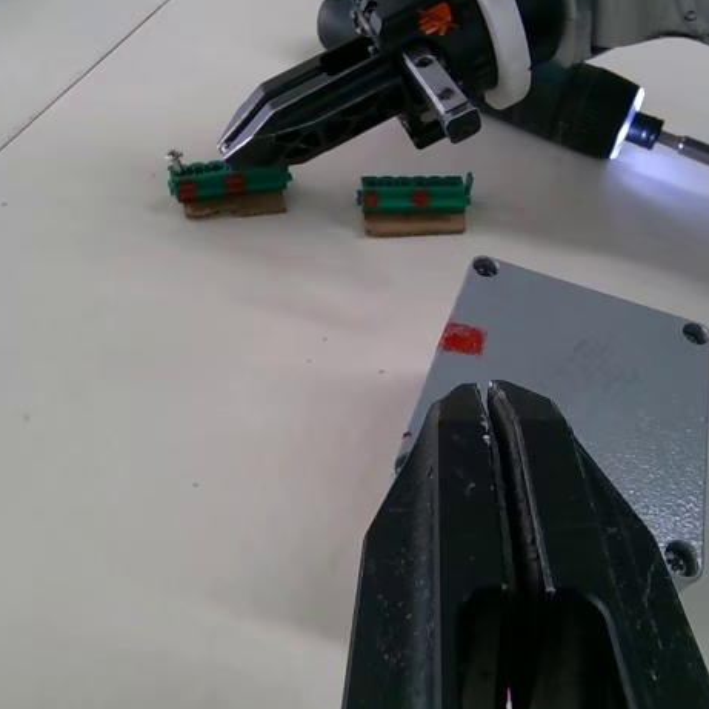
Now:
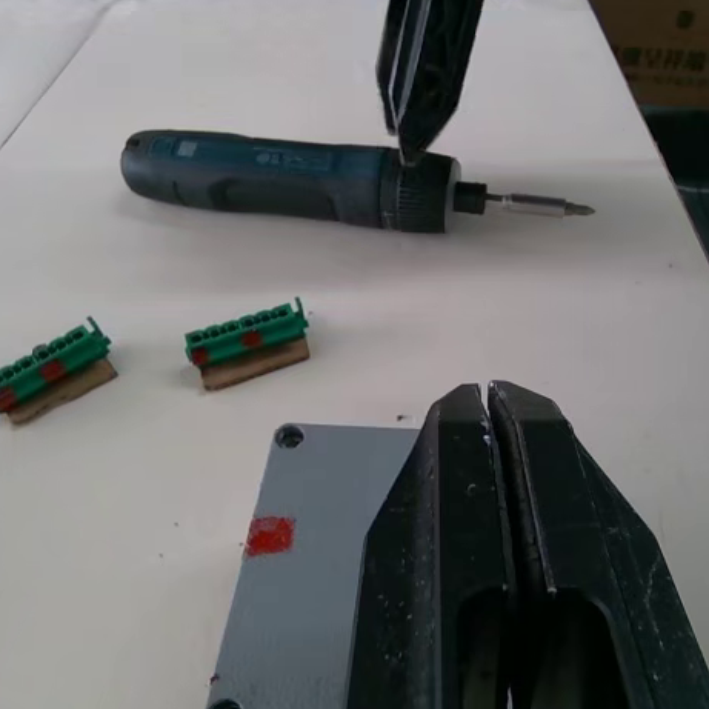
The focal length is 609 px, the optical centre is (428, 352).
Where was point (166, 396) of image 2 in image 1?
[329, 229]
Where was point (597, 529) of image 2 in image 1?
on the gripper
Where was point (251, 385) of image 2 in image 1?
[408, 241]
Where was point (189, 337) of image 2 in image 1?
[365, 180]
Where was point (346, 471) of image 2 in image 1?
[534, 308]
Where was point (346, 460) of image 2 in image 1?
[535, 300]
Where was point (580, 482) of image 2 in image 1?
on the gripper
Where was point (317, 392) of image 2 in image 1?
[468, 264]
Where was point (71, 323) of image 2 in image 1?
hidden
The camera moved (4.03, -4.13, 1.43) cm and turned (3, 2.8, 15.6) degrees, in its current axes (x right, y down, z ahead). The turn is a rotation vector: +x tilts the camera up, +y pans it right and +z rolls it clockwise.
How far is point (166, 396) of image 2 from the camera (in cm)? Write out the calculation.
Same point in image 1: (329, 229)
Lens distortion: small
Without the rotation = (329, 229) rotated by (-3, -2.8, -15.6) degrees = (274, 296)
Parallax in x = 274 − 166 = 108 px
Pixels from centre = 274 − 428 = -154 px
Depth = (focal length × move right − pixels from centre × move ahead) / parallax = (609 × 4.03 − (-154) × 1.43) / 108 = (2454.27 − (-220.22)) / 108 = 2674.49 / 108 = 24.8 cm
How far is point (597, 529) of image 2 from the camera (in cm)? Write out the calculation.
Same point in image 1: it moves with the camera, so can't triangulate
Depth by eye ≈ 6.4 cm
